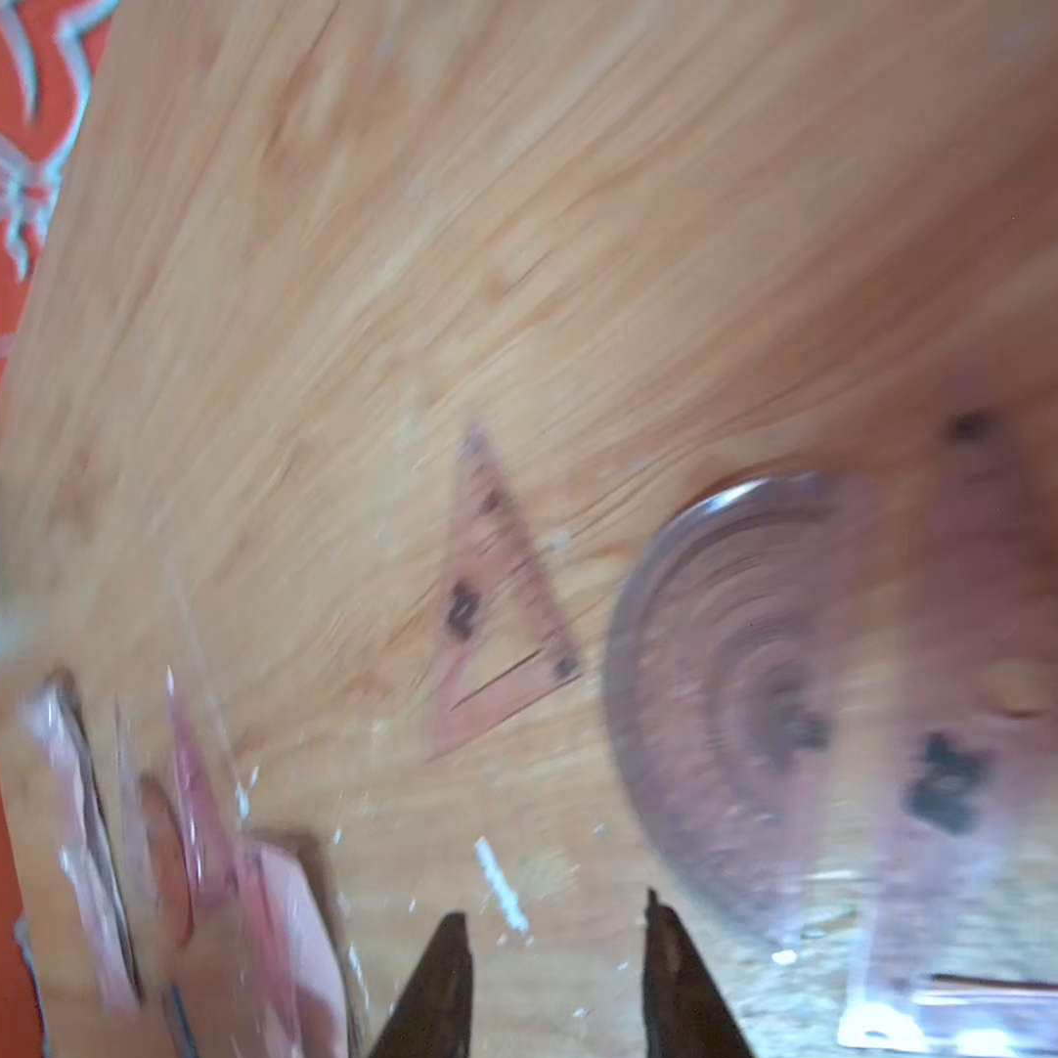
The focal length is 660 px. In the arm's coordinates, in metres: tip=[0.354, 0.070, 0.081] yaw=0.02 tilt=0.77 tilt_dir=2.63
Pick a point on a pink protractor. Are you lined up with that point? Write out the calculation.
Pink protractor: at (720, 701)
Going straight down, the gripper lands at: (762, 789)
Error right in the image ≈ -0.011 m
Error up in the image ≈ 0.017 m
Image right, in the arm's axes = (cos(yaw), sin(yaw)) = (cos(0.02), sin(0.02)) = (1.000, 0.020)
Image up, in the arm's axes = (-sin(yaw), cos(yaw)) = (-0.020, 1.000)
Move = error right × image right + error up × image up = -0.011 × (1.000, 0.020) + 0.017 × (-0.020, 1.000) = (-0.011, 0.017) m
Goal = tip + move = (0.354, 0.070) + (-0.011, 0.017) = (0.343, 0.087) m
Length of the move = √((-0.011)² + 0.017²) = 0.02025 m
Lined up (within 0.02 m)? 0.02025 ≥ 0.02, so no
